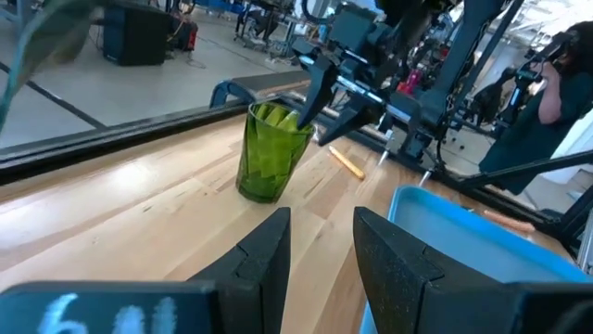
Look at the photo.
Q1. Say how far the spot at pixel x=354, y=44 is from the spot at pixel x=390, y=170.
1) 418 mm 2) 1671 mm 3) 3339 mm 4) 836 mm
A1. 1)

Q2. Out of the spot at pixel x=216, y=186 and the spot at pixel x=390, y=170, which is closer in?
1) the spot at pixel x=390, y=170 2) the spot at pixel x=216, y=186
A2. 2)

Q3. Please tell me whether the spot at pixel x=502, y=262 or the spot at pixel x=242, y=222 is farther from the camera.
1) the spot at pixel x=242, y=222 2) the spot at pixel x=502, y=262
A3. 2)

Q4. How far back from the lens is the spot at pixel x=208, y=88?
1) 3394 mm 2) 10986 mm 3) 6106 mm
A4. 1)

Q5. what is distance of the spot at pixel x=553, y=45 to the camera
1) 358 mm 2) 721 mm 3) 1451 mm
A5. 3)

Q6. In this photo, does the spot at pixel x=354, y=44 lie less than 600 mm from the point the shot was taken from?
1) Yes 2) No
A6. 1)

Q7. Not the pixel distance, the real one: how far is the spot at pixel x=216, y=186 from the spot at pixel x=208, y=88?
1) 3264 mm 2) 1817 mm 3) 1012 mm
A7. 1)

